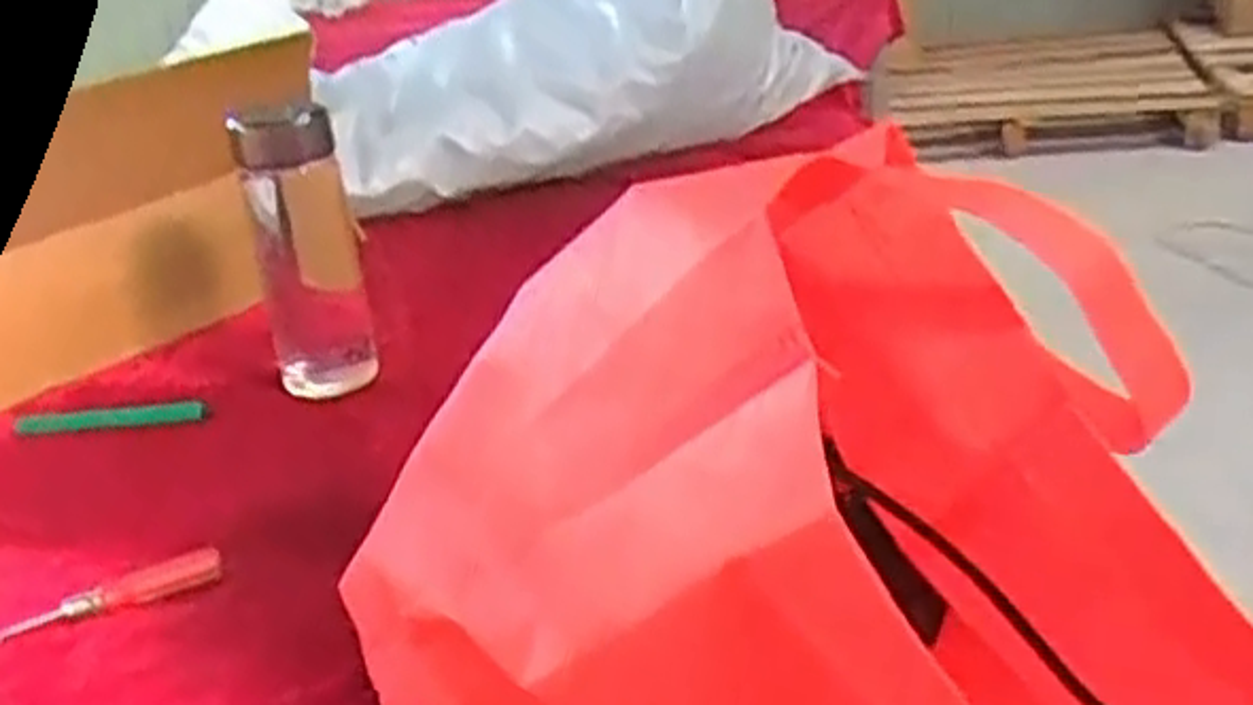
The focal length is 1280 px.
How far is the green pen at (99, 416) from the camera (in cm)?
90.3
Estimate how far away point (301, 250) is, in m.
0.870
